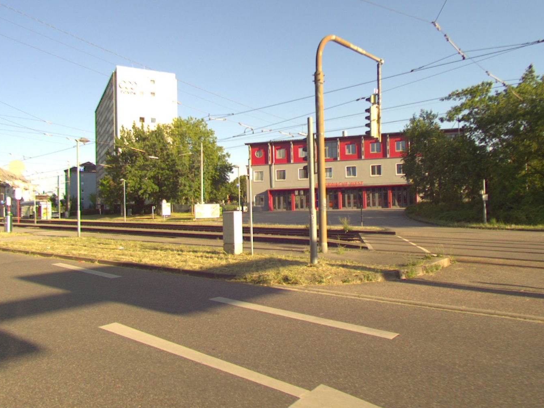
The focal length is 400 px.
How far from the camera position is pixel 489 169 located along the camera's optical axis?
3529cm

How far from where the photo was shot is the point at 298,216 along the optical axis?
54356 millimetres

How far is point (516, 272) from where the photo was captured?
29.0ft

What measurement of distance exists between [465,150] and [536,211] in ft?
31.0

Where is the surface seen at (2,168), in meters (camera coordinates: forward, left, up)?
(15.86, 10.80, 1.41)

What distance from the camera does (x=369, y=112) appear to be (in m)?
14.7

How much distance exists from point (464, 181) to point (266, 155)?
3949cm

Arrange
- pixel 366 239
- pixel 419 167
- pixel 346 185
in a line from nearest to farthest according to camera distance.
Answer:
pixel 366 239, pixel 419 167, pixel 346 185

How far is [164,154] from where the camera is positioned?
65762 millimetres

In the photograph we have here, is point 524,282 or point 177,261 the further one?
point 177,261

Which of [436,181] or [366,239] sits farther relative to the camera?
[436,181]

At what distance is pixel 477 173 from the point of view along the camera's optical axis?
36593 mm

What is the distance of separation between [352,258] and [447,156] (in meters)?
34.1

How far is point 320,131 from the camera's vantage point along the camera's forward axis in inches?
451

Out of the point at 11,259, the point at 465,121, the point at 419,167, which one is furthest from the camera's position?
the point at 465,121

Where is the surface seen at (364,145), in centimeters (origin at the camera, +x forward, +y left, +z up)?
(6750, -1533, 950)

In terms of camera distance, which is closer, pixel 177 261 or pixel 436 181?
pixel 177 261

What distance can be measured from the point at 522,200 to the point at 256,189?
4500cm

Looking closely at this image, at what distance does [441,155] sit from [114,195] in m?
54.2

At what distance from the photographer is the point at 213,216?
55.0 m

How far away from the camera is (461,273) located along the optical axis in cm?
882

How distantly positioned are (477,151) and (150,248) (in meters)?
33.2

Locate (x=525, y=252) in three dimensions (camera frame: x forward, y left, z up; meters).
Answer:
(12.43, -7.64, -1.42)
